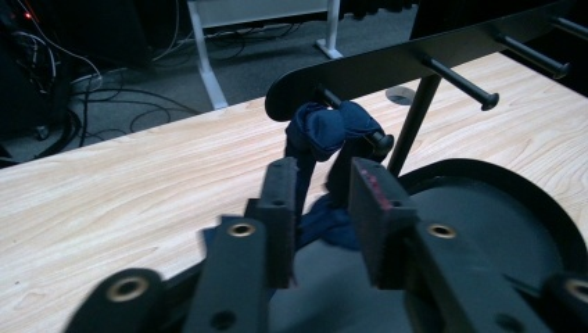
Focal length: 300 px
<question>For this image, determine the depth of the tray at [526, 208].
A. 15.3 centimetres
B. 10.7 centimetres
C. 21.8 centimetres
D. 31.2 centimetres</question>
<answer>D</answer>
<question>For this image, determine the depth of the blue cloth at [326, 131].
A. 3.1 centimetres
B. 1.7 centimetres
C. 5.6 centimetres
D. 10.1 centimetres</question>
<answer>D</answer>
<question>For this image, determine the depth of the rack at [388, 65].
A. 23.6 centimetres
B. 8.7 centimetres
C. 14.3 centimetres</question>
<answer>C</answer>
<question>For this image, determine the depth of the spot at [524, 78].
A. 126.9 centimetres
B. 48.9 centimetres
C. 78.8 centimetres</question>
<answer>B</answer>
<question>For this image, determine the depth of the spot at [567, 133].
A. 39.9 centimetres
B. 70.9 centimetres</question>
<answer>A</answer>
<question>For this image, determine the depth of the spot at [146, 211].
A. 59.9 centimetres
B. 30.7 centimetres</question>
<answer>B</answer>
